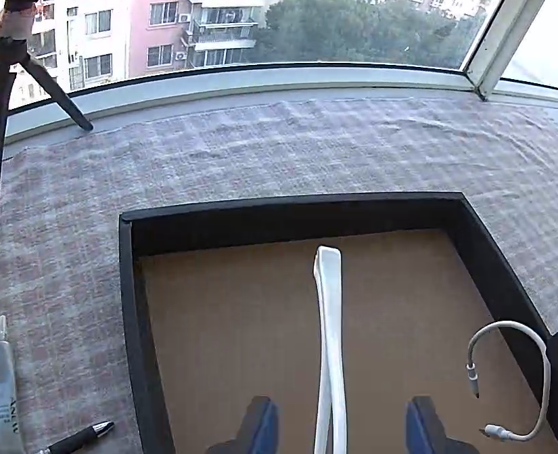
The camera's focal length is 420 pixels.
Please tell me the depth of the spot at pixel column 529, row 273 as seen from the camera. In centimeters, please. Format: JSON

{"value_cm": 43.6}

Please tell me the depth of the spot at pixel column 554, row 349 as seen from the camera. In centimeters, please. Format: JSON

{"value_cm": 15.9}

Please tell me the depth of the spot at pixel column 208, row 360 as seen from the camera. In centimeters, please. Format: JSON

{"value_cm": 30.1}

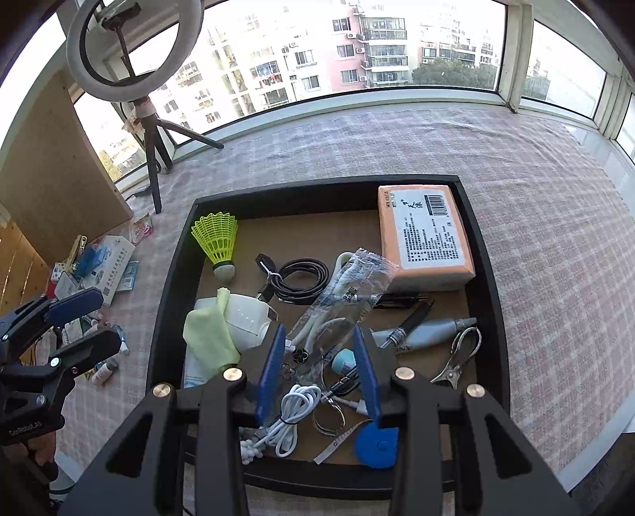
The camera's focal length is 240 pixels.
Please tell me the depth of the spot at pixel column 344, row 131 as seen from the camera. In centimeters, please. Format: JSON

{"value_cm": 39.6}

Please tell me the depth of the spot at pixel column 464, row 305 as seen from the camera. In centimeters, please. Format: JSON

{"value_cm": 22.2}

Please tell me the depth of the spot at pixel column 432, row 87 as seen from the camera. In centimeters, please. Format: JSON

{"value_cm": 41.3}

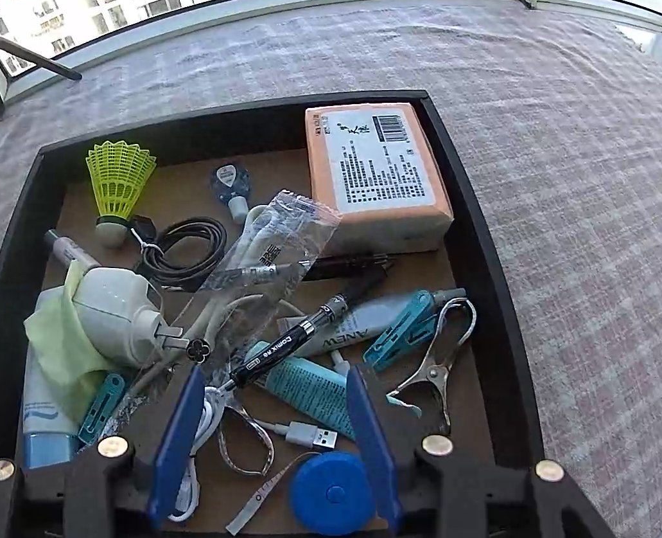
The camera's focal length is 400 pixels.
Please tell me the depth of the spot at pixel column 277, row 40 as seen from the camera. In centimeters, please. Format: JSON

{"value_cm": 42.4}

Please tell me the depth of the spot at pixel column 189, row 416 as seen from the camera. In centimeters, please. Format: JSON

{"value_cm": 9.4}

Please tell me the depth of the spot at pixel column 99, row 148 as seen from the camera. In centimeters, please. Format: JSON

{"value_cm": 25.8}

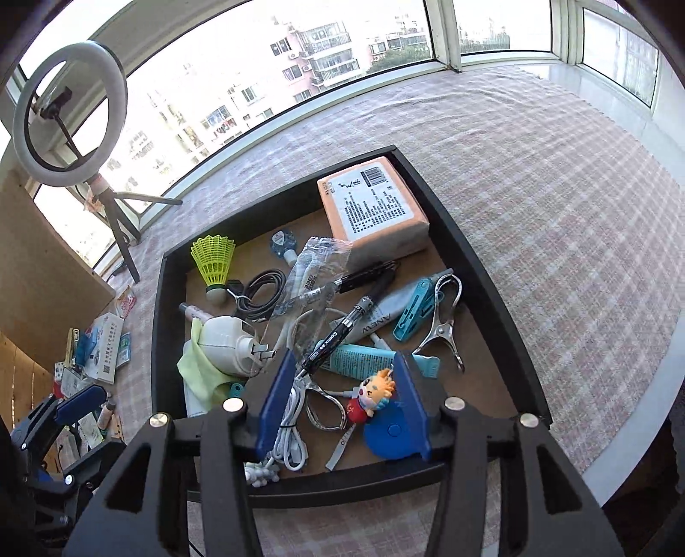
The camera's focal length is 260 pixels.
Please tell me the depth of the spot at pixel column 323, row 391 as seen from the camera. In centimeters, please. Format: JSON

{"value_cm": 20.1}

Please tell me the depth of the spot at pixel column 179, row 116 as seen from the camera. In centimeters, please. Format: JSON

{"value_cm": 37.2}

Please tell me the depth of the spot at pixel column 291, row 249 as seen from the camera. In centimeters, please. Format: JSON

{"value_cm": 29.0}

